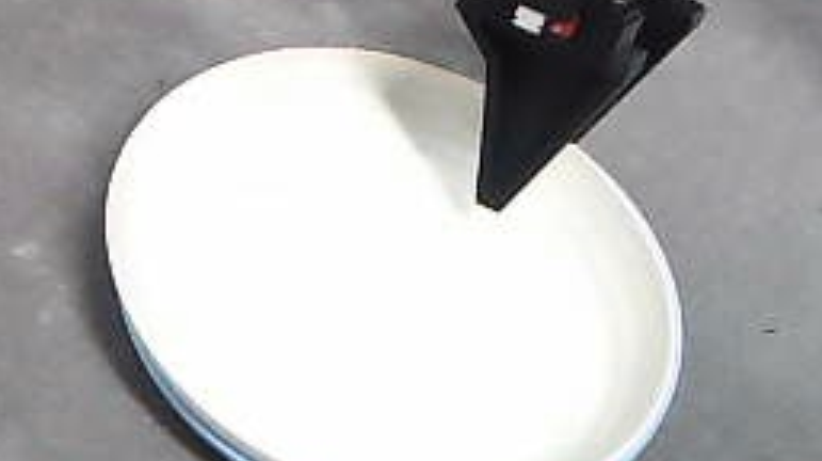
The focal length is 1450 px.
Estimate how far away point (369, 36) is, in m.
0.618
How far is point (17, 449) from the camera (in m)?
0.472
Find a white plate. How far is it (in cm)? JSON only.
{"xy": [411, 356], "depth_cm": 50.5}
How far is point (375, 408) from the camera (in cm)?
48.9
